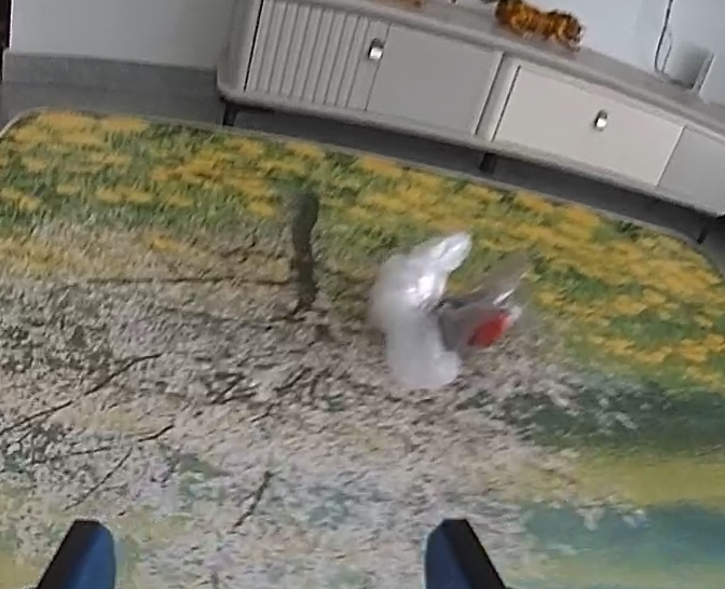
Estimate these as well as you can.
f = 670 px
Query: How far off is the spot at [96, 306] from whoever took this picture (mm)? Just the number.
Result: 284
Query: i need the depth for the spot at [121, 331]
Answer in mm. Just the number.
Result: 275
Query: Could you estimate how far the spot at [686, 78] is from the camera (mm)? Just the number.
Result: 1940
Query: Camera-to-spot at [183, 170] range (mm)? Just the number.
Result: 411
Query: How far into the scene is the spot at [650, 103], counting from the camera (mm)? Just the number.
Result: 1643
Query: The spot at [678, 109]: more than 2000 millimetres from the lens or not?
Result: no
